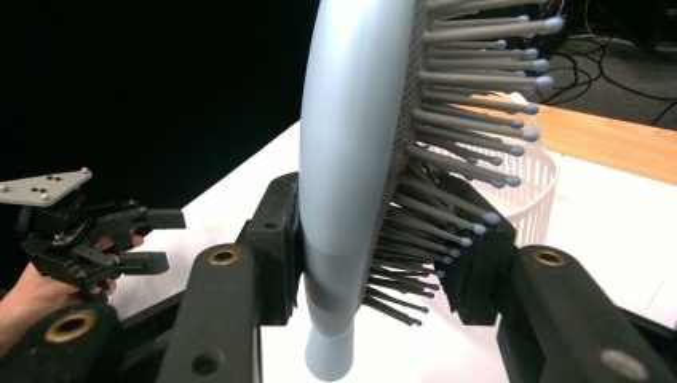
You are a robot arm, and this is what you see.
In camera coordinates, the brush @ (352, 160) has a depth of 2.4 in.
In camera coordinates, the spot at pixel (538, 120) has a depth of 17.5 in.
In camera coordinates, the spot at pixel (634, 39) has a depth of 55.3 in.
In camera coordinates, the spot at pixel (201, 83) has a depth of 42.7 in.
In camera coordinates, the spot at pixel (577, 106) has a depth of 52.6 in.
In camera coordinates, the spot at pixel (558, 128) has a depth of 16.7 in.
